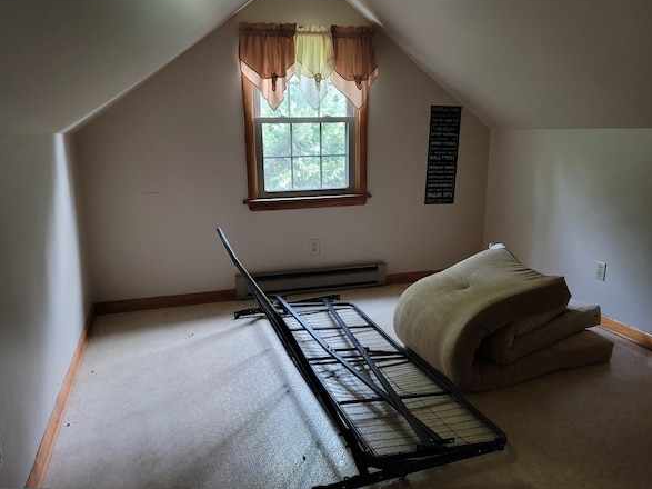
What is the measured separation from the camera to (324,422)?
215cm

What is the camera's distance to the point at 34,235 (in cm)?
204

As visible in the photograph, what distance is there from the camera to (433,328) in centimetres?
252

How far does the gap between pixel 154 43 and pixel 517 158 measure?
2.80m

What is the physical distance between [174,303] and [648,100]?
10.5 feet

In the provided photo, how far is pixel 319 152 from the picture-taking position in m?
3.85

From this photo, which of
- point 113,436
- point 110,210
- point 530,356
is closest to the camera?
point 113,436

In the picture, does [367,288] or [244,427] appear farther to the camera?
[367,288]

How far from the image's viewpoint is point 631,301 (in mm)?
2984

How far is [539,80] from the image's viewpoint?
2.95 m

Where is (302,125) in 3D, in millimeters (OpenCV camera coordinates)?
(-178, -909, 3776)

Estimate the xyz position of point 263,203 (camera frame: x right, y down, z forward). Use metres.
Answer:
(-0.46, -0.30, 3.69)

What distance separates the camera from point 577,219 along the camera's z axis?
333cm

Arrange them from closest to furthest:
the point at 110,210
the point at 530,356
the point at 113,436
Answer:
the point at 113,436
the point at 530,356
the point at 110,210

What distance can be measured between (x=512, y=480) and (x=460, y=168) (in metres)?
2.80

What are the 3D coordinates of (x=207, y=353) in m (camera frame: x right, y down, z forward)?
(-0.69, 0.64, 2.86)

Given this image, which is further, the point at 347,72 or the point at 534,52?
the point at 347,72

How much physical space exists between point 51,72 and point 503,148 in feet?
11.1

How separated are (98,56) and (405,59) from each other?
266 centimetres

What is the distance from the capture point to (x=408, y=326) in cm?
273

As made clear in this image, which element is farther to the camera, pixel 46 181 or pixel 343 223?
pixel 343 223

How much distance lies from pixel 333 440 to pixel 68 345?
1469 millimetres

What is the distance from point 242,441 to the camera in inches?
79.5
